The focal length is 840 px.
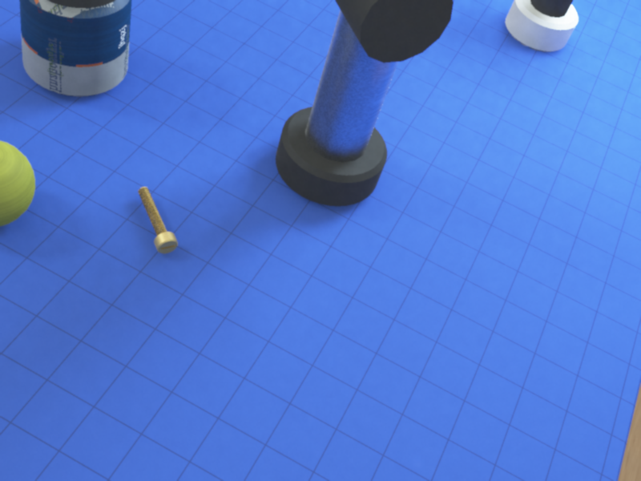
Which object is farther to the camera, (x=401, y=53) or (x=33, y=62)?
(x=33, y=62)

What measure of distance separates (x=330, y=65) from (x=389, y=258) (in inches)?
5.98

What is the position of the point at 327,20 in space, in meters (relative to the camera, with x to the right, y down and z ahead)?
(0.007, -0.214, 0.817)

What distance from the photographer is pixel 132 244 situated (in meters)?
0.592

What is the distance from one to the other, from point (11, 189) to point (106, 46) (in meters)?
0.155

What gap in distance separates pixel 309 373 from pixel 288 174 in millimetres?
168

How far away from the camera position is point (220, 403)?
1.736 feet

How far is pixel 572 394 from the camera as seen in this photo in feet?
1.954

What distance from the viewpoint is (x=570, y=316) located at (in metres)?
0.642

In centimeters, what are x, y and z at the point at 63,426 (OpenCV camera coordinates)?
(-15.2, 11.0, 49.7)

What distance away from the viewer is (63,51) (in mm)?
632

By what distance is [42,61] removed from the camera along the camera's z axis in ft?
2.112

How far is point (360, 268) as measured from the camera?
0.625 m

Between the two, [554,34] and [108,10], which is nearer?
[108,10]

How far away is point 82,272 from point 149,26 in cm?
28.1

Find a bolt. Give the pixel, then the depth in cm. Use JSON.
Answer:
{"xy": [163, 236], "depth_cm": 58.4}

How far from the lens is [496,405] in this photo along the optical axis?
0.575m

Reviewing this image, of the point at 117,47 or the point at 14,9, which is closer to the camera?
the point at 117,47
